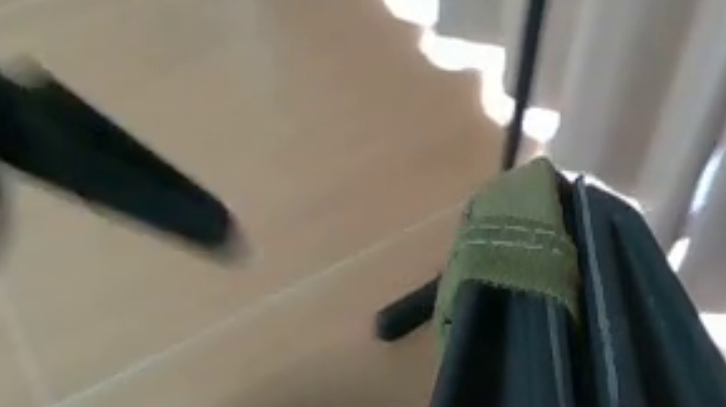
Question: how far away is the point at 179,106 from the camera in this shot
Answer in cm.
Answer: 148.3

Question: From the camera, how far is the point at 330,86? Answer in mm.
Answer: 1469

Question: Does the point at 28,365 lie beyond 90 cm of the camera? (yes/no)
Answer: yes

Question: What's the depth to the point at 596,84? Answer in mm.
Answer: 1091

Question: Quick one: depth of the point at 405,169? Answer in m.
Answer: 1.329

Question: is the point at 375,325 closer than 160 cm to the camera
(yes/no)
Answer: yes

